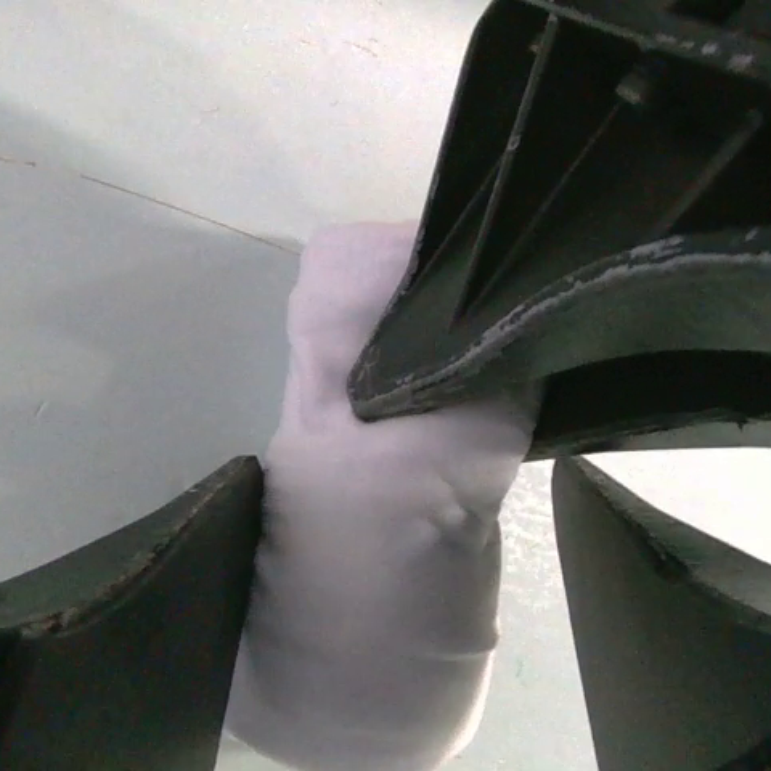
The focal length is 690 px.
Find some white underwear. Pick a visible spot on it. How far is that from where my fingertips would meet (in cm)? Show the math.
Where the fingertips would meet: at (407, 475), depth ~ 14.9 cm
White underwear: at (379, 595), depth ~ 12.3 cm
Ahead = object depth - fingertip depth = 12.3 - 14.9 = -2.6 cm
Right of the fingertips ~ -0.5 cm
Down from the fingertips ~ 1.8 cm
Total distance = sqrt(ahead**2 + right**2 + down**2) = sqrt((-2.6)**2 + (-0.5)**2 + 1.8**2) = 3.2 cm
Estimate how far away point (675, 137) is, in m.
0.089
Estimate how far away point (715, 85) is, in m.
0.070
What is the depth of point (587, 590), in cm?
12.5
